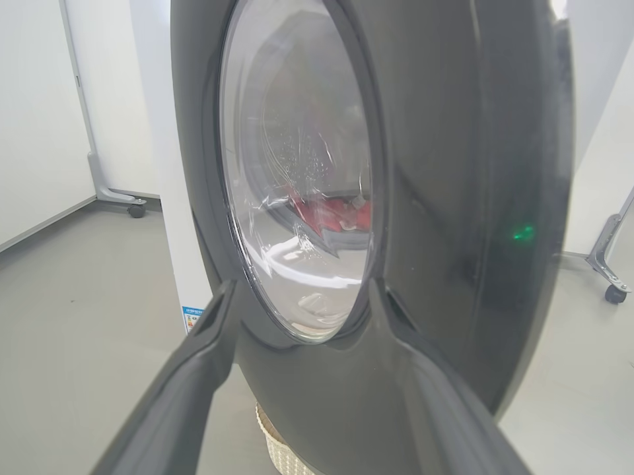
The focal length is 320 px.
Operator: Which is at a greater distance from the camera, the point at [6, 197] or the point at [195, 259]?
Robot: The point at [6, 197].
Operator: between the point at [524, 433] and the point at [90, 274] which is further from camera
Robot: The point at [90, 274].
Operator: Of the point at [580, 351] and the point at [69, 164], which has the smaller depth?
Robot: The point at [580, 351].
